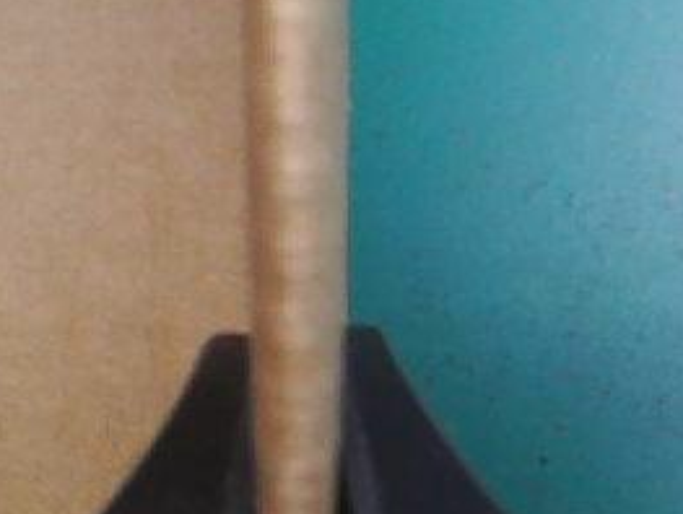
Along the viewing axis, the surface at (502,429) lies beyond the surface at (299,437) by 26 centimetres.
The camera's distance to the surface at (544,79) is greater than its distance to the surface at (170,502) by 28 centimetres.
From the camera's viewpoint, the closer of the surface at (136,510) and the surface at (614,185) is the surface at (136,510).
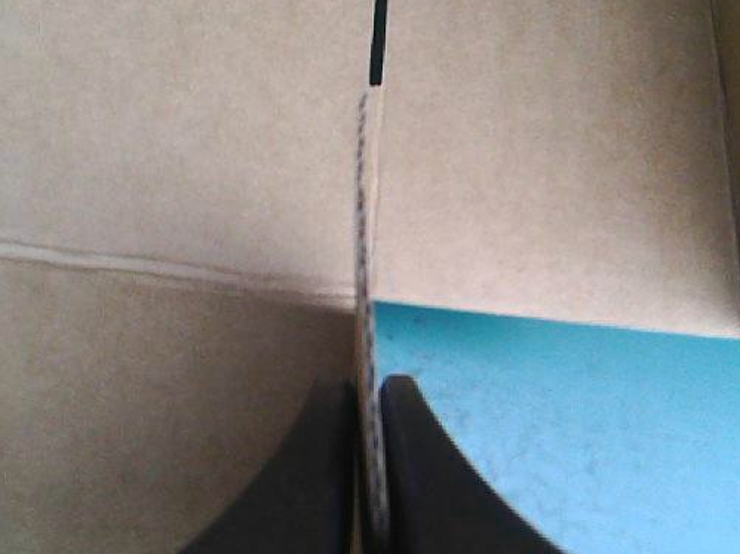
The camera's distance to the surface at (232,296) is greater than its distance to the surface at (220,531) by 14 centimetres.
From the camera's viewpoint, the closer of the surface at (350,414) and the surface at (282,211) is the surface at (350,414).
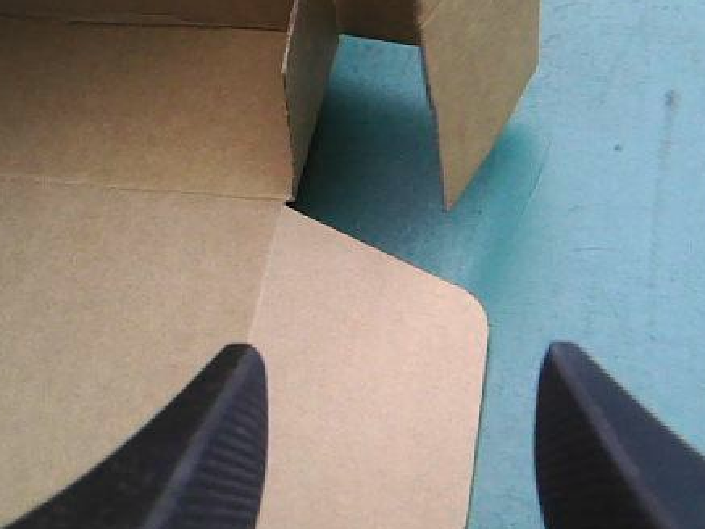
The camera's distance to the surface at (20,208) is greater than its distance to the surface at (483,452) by 7 centimetres.
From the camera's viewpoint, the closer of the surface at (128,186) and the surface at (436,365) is the surface at (436,365).
